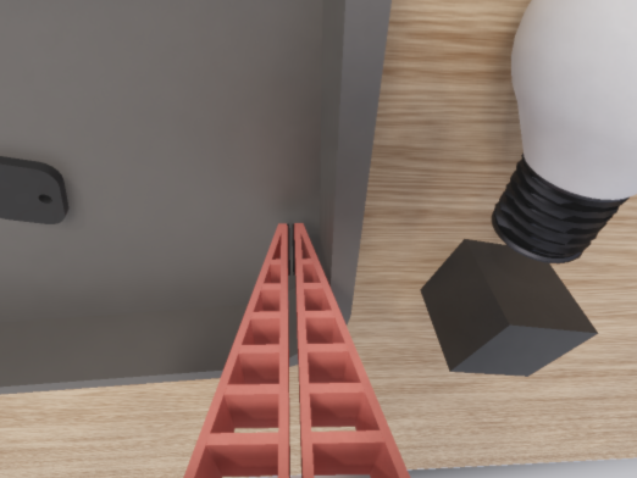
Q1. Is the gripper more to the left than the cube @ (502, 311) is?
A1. yep

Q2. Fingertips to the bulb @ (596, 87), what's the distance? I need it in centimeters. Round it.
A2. Around 9 cm, I'd say.

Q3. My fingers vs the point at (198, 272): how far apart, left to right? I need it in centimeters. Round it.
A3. About 4 cm to the left, I think.

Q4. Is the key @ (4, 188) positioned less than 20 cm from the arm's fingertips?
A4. yep

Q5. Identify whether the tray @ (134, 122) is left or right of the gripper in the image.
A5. Easy: left.

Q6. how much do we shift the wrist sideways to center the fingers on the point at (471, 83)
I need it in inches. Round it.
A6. Roughly 2 in to the right for the point at (471, 83).

